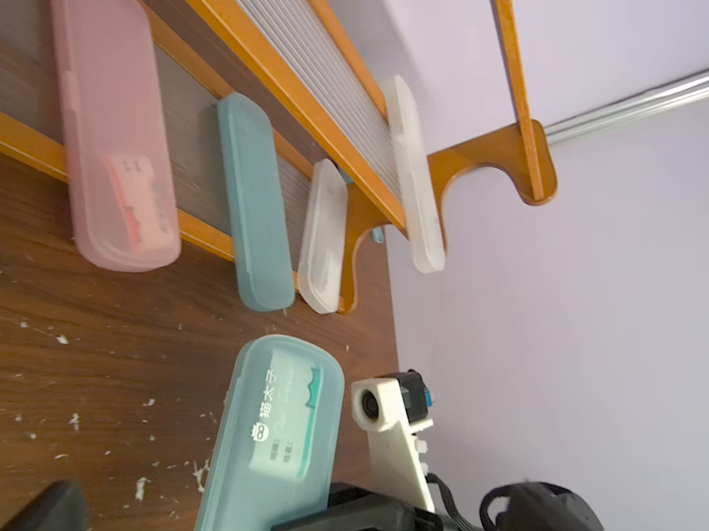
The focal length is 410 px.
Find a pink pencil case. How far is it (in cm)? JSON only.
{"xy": [107, 69], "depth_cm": 30.3}
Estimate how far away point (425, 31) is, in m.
0.597
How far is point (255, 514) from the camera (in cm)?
22.7
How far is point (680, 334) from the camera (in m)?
0.611
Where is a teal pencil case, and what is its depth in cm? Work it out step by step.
Location: (265, 280)
Edges: (241, 94), (269, 310)
Size in the image = sqrt((269 - 241)**2 + (310 - 94)**2) = 218 px
True size ~ 22.0 cm
Distance = focal length * true size / size in the image = 410 * 22.0 / 218 = 41.4 cm
